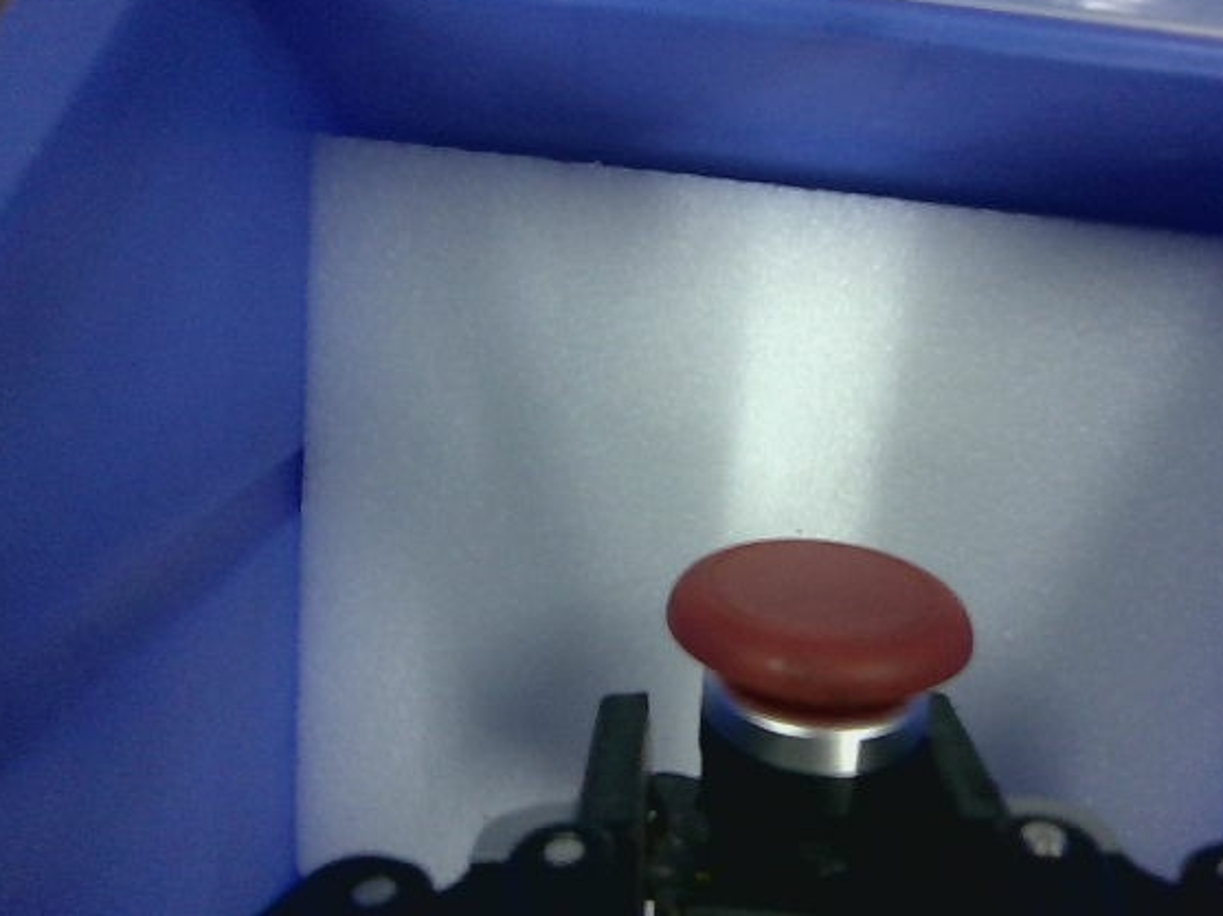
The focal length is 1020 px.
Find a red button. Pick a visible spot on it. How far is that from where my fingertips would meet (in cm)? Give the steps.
Where the fingertips would meet: pixel (773, 756), depth: about 16.0 cm
Red button: pixel (817, 629), depth: about 13.2 cm
Ahead = object depth - fingertip depth = 13.2 - 16.0 = -2.8 cm
Right of the fingertips: about 0.4 cm
Down from the fingertips: about -2.6 cm
Distance = sqrt(ahead^2 + right^2 + down^2) = sqrt((-2.8)^2 + 0.4^2 + (-2.6)^2) = 3.8 cm
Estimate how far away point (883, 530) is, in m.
0.177
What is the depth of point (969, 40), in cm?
12.8
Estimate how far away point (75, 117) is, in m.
0.100
